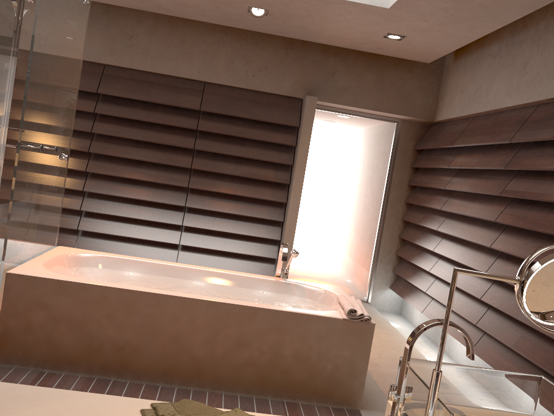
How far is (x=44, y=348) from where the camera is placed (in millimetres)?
2861

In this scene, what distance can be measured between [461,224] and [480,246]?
13.5 inches

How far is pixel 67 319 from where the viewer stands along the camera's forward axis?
2.86 m

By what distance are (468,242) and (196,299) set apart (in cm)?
248

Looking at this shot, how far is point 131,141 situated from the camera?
5.24 meters

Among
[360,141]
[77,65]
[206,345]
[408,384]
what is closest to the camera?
[408,384]

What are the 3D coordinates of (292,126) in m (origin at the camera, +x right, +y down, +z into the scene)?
(0.15, -0.82, 5.39)

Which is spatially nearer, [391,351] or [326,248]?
[391,351]

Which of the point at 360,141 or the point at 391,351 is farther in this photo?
the point at 360,141

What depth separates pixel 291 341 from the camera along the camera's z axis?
298 centimetres

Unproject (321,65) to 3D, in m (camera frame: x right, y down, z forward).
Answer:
(0.44, -1.41, 5.34)

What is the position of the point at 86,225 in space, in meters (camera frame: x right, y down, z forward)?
(-1.84, 0.17, 5.20)

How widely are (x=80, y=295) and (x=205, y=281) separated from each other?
101cm

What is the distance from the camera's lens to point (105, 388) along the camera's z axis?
278 cm

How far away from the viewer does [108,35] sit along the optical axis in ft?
16.8

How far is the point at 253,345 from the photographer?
2.96 m

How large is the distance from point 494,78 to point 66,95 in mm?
3238

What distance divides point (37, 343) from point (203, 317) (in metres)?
0.88

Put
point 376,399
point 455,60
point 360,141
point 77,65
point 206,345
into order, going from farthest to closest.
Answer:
1. point 360,141
2. point 455,60
3. point 77,65
4. point 376,399
5. point 206,345

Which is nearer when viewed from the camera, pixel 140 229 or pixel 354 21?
pixel 354 21

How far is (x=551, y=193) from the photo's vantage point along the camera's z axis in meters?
3.27

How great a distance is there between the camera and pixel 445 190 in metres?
5.02

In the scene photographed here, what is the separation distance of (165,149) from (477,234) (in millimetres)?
2958
